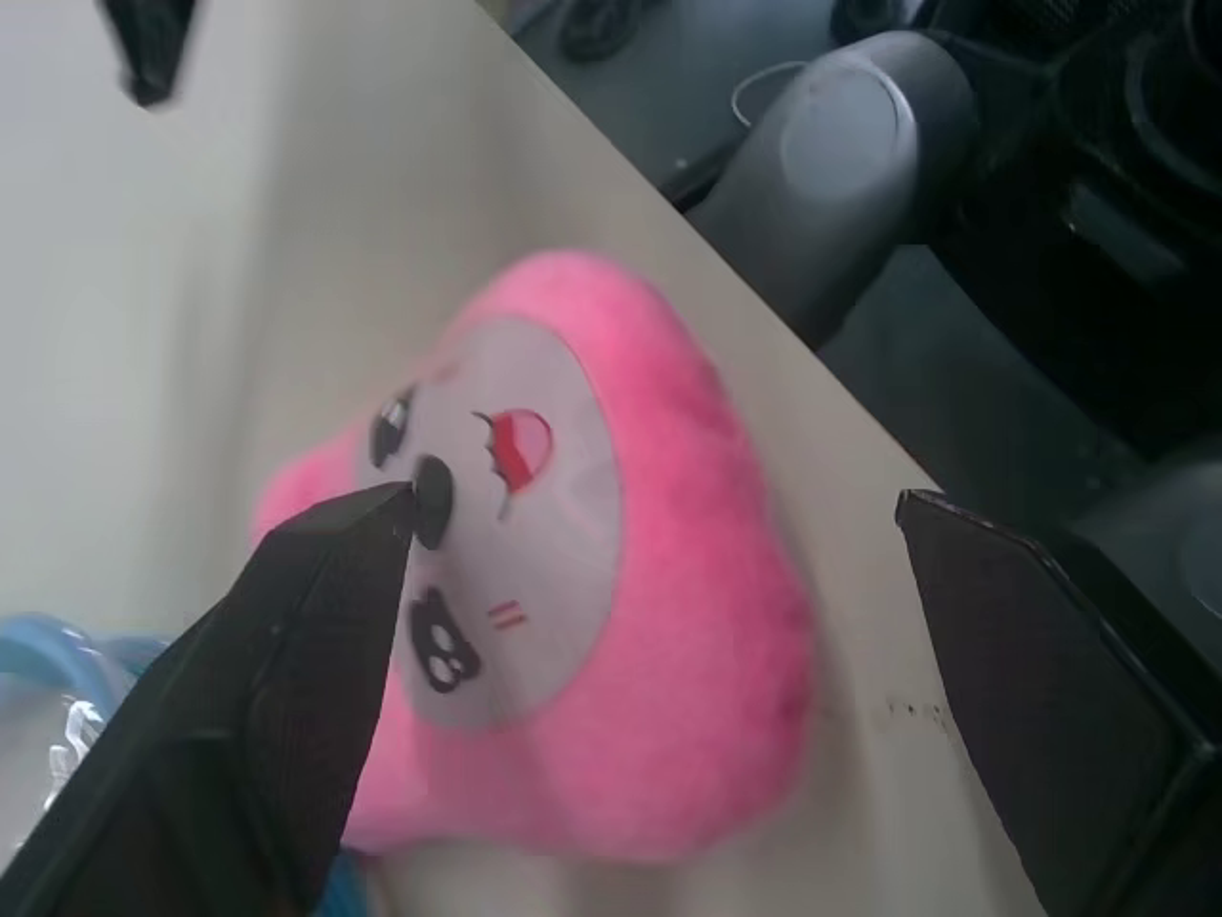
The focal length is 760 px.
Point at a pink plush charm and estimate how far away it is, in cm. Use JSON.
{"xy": [600, 679], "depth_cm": 8.9}
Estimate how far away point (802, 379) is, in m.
0.151
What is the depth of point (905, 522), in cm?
9.5
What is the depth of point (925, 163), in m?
0.352
